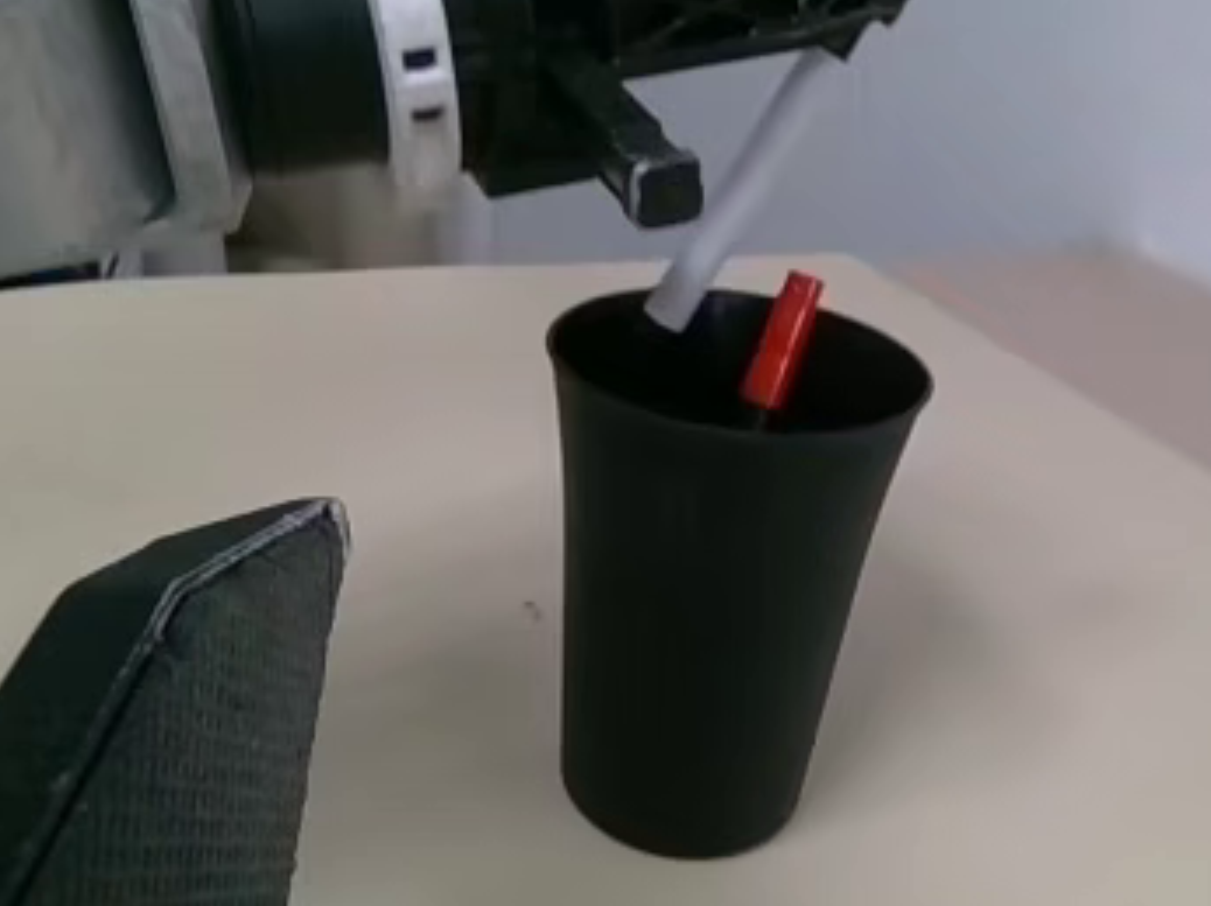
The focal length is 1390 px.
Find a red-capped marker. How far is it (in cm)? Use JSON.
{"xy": [778, 362], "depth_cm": 28.1}
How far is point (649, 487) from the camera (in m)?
0.27
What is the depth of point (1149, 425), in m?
0.58
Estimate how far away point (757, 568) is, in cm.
27.7
